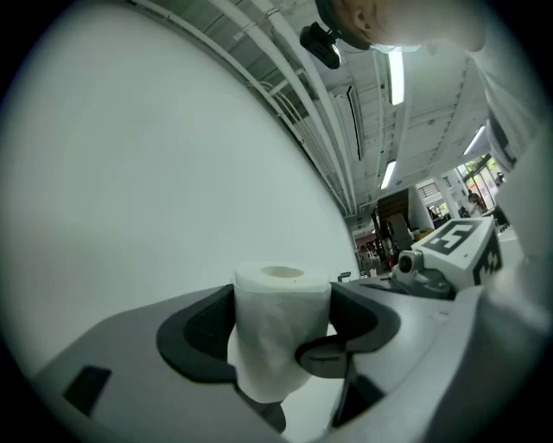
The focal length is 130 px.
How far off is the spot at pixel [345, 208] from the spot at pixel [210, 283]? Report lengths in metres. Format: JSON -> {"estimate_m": 4.02}
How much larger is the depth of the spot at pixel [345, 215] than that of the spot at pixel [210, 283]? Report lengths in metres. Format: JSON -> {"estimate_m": 3.92}
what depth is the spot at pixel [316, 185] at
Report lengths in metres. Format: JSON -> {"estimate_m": 1.47}
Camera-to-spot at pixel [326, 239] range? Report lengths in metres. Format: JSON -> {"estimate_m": 1.04}
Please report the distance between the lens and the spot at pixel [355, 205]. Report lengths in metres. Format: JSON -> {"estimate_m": 3.53}
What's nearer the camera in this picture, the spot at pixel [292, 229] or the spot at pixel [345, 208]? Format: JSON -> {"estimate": "spot at pixel [292, 229]"}
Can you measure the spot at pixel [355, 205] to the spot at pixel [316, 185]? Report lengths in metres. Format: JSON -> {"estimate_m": 2.79}
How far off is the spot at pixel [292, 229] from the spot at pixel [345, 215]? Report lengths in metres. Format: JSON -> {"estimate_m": 4.23}
